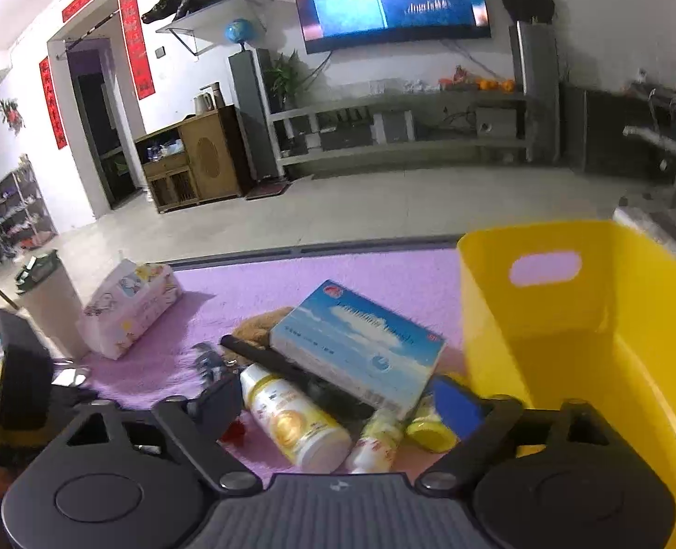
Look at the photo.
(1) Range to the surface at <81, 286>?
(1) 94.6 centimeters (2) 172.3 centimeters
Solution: (2) 172.3 centimeters
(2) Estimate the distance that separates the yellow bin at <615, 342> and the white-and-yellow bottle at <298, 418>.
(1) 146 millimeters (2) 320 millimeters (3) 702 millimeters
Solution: (2) 320 millimeters
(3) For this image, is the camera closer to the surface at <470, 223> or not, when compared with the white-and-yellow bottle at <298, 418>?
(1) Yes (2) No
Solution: (2) No
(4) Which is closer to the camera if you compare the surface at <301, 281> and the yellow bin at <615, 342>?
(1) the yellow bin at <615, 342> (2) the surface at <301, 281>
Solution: (1) the yellow bin at <615, 342>
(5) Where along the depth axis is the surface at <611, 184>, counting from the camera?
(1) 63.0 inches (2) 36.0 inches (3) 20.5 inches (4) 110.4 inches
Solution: (1) 63.0 inches
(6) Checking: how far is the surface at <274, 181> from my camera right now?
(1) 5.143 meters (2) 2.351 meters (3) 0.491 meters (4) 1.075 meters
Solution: (2) 2.351 meters
